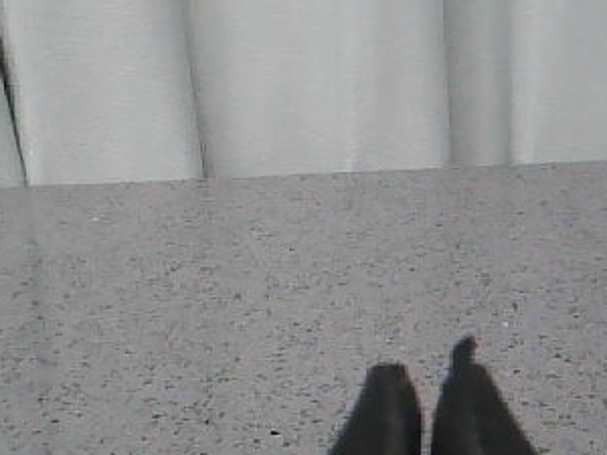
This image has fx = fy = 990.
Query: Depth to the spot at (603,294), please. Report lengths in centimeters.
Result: I'd estimate 47.5 centimeters.
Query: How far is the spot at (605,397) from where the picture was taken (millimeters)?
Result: It's roughly 398 millimeters from the lens.
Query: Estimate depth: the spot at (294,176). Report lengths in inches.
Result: 25.1 inches from the camera.
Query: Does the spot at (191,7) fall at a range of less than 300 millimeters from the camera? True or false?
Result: False.
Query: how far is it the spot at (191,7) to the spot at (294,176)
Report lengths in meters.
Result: I get 0.122 meters.
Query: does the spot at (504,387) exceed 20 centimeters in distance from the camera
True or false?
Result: True.
